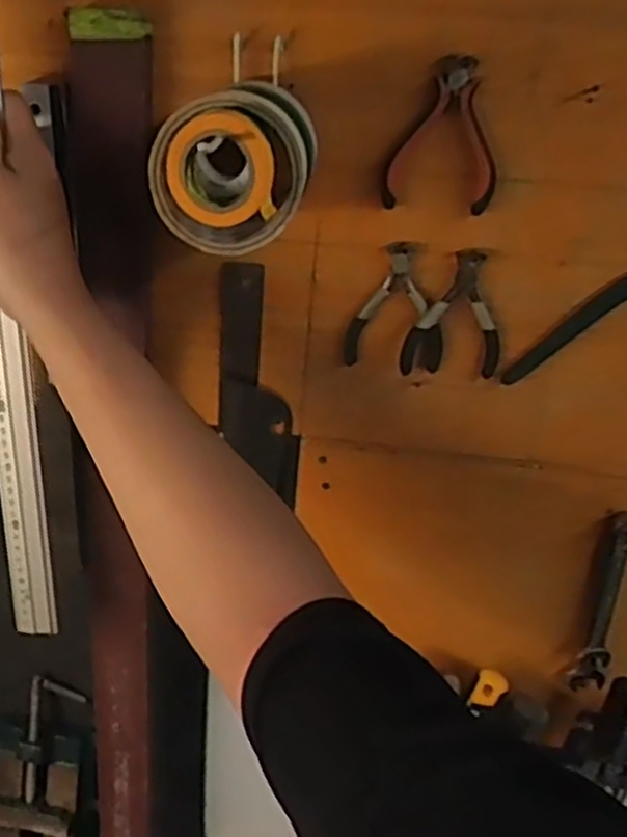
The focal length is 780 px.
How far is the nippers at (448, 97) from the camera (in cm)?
52.4
